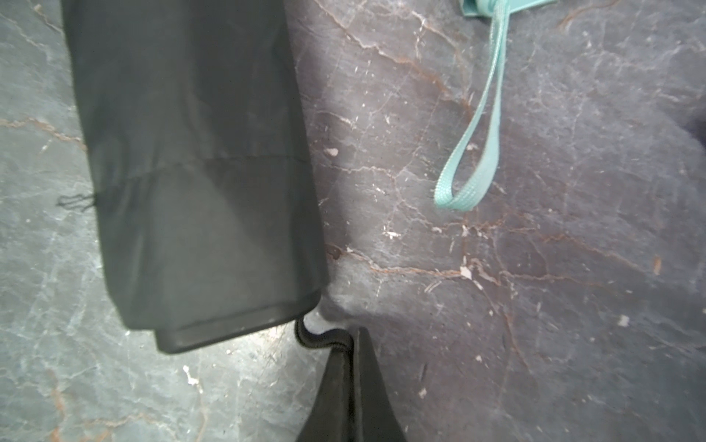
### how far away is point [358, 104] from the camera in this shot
0.106 m

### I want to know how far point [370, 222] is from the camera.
0.103 m

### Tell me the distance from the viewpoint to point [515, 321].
0.099 m

